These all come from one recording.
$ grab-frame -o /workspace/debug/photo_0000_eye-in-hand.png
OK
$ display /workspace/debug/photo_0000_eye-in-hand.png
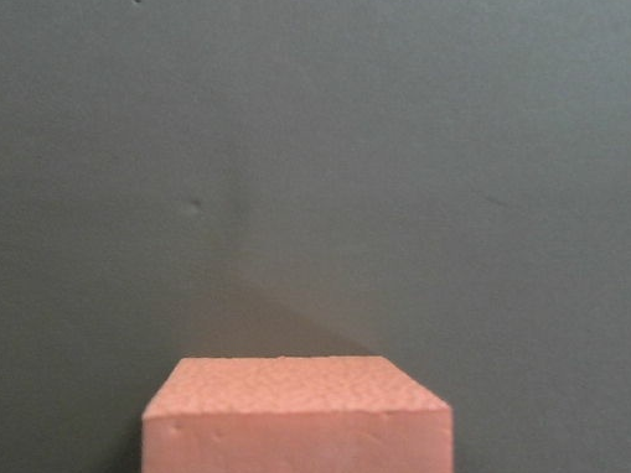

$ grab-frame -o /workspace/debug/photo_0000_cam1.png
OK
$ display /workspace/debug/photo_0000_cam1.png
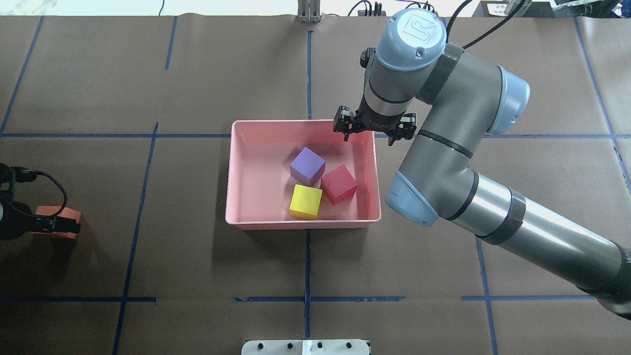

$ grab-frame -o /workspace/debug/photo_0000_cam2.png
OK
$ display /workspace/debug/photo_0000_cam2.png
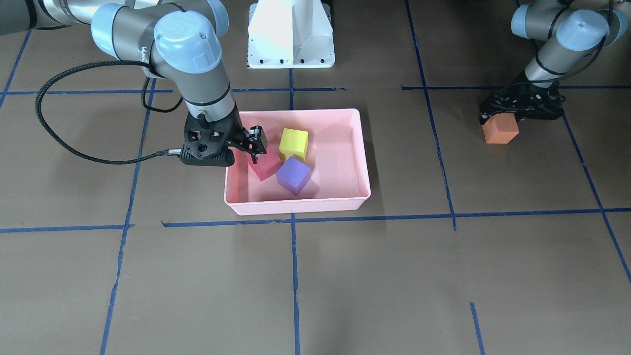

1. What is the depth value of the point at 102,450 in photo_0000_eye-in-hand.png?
16.6 centimetres
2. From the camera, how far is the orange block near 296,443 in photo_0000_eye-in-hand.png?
11.6 centimetres
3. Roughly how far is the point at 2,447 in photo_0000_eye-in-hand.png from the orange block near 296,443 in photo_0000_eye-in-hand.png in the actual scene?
9.9 centimetres
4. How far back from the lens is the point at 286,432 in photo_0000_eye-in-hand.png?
11.6 centimetres
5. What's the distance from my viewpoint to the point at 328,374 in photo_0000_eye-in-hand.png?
15.1 centimetres
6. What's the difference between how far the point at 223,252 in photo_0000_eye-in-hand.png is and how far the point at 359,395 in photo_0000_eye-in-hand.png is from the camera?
4.3 centimetres
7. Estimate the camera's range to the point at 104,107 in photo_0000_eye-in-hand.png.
17.1 centimetres
